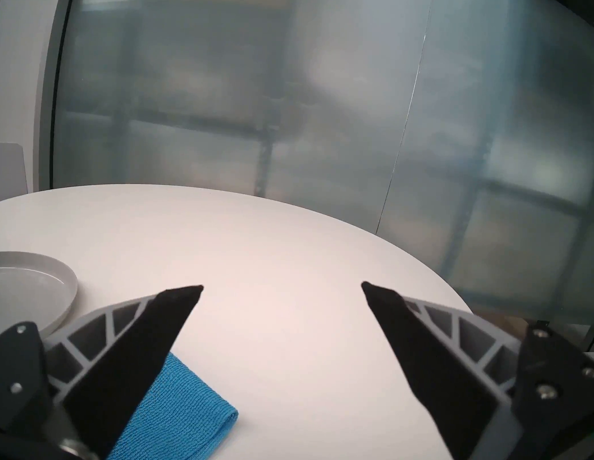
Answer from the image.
### How far back from the lens is pixel [496, 147] in centimeters? Use a full sentence.
The depth of pixel [496, 147] is 88.8 centimetres.

### how far away is pixel [339, 208] from the camera in this shot
(in centimeters) Use a full sentence.
Looking through the camera, pixel [339, 208] is about 100.0 centimetres away.

### How far is it from pixel [496, 147] over to pixel [391, 34] in centimeters? Use a full sentence.
Going straight from pixel [496, 147] to pixel [391, 34] covers 51.8 centimetres.

### Work out which of pixel [133, 241] and pixel [325, 105] is closer to the camera. Use a full sentence.
Between pixel [133, 241] and pixel [325, 105], the one that comes first in depth is pixel [133, 241].

### Can you tell me whether pixel [391, 34] or pixel [110, 174] is closer to the camera? Use a full sentence.
Of the two, pixel [391, 34] and pixel [110, 174], the one nearest the camera is pixel [391, 34].

### Are the camera and pixel [208, 77] separated by more than 140 centimetres?
nope

### Find the real distance, not the image one, between pixel [325, 105] and pixel [133, 241]. (in centimeters) Use a full sentence.
As the crow flies, pixel [325, 105] to pixel [133, 241] is 73.9 centimetres.

